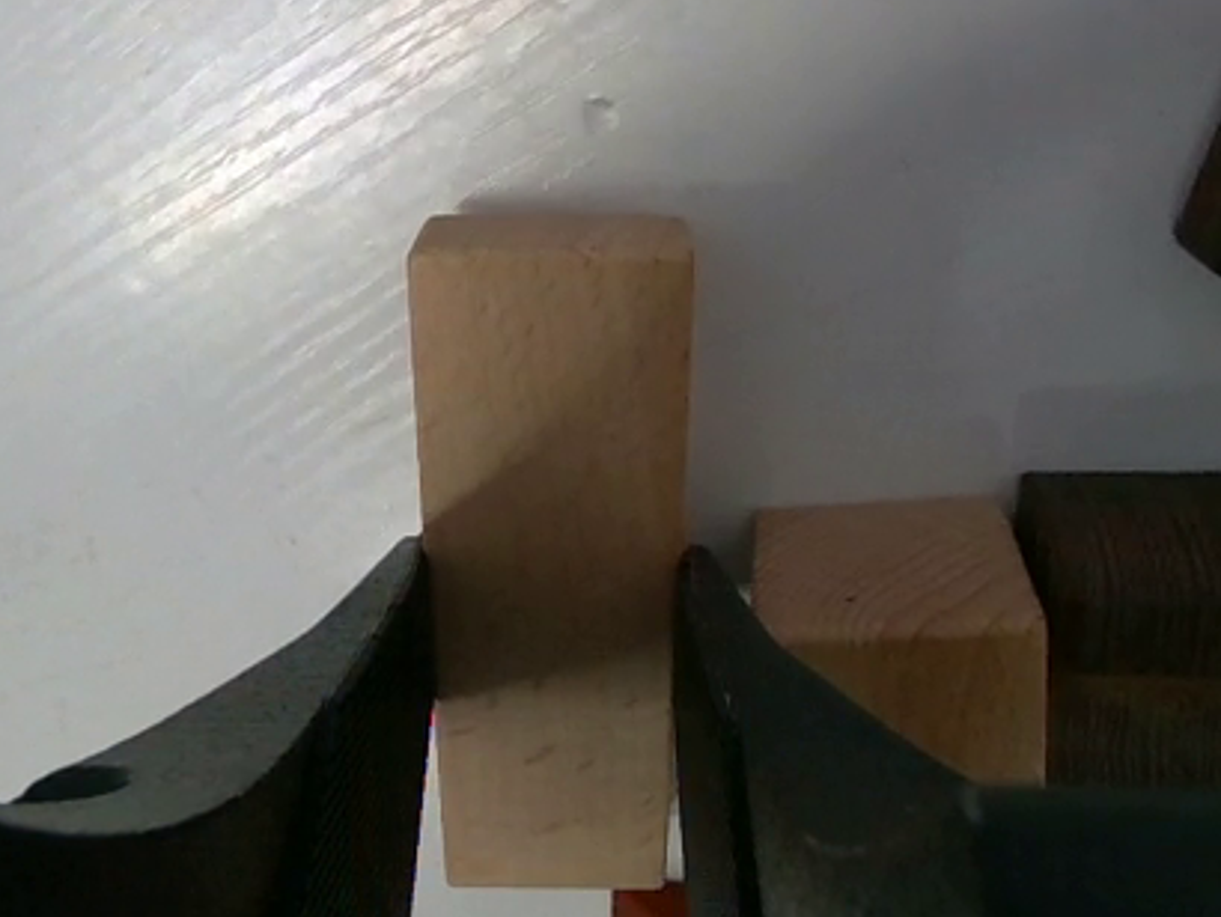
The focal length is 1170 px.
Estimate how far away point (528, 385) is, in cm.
12.6
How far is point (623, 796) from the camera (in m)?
0.150
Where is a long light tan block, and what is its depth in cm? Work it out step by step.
Position in the image: (552, 326)
Opposite edges: (427, 552), (680, 552)
Size in pixels = 680 - 427 = 253 px
Physical size ~ 2.9 cm
Depth = focal length * physical size / size in pixels = 1170 * 2.9 / 253 = 13.4 cm
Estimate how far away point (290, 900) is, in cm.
7.8
